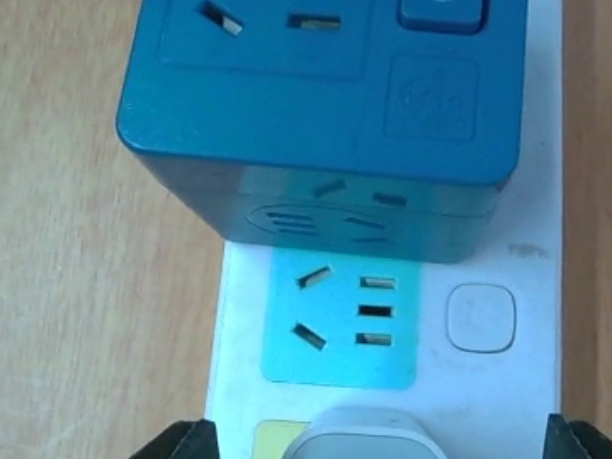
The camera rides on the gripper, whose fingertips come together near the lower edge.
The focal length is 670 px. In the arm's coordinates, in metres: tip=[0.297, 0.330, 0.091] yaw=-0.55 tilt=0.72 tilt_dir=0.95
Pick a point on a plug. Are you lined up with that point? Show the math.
Plug: at (322, 96)
Spot straight below the gripper: (377, 452)
Gap right in the picture: about -0.009 m
Gap up in the picture: about 0.049 m
Picture right, in the arm's axes = (cos(yaw), sin(yaw)) = (cos(-0.55), sin(-0.55)) = (0.853, -0.523)
Picture up, in the arm's axes = (-sin(yaw), cos(yaw)) = (0.523, 0.853)
Move = gap right * picture right + gap up * picture up = -0.009 * (0.853, -0.523) + 0.049 * (0.523, 0.853) = (0.018, 0.047) m
New position = tip + move = (0.297, 0.330) + (0.018, 0.047) = (0.315, 0.377) m
Length of the move = sqrt(0.018^2 + 0.047^2) = 0.050 m
Lined up (within 0.02 m)? 0.050 >= 0.02, so no
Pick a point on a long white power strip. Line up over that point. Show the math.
Long white power strip: at (485, 393)
Spot straight below the gripper: (377, 452)
Gap right in the picture: about 0.026 m
Gap up in the picture: about 0.009 m
Picture right, in the arm's axes = (cos(yaw), sin(yaw)) = (cos(-0.55), sin(-0.55)) = (0.853, -0.523)
Picture up, in the arm's axes = (-sin(yaw), cos(yaw)) = (0.523, 0.853)
Move = gap right * picture right + gap up * picture up = 0.026 * (0.853, -0.523) + 0.009 * (0.523, 0.853) = (0.027, -0.006) m
New position = tip + move = (0.297, 0.330) + (0.027, -0.006) = (0.324, 0.324) m
Length of the move = sqrt(0.027^2 + (-0.006)^2) = 0.028 m
Lined up before moving (within 0.02 m)? 0.028 >= 0.02, so no
